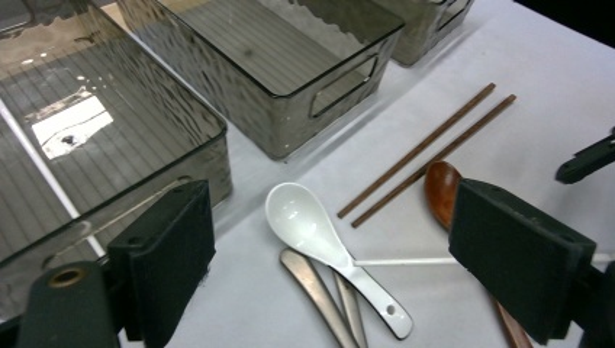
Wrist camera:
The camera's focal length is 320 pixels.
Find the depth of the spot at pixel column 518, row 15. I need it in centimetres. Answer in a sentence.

The camera sees the spot at pixel column 518, row 15 at a depth of 45.3 centimetres.

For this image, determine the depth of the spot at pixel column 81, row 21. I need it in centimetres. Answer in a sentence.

The spot at pixel column 81, row 21 lies at roughly 31.8 centimetres from the camera.

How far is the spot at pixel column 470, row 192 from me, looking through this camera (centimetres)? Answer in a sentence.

From where the picture was taken, the spot at pixel column 470, row 192 is about 8.6 centimetres away.

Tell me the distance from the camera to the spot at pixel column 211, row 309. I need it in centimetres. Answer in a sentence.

The depth at the spot at pixel column 211, row 309 is 20.7 centimetres.

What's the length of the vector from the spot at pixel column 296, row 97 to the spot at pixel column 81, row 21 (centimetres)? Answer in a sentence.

The spot at pixel column 296, row 97 and the spot at pixel column 81, row 21 are 26.5 centimetres apart.

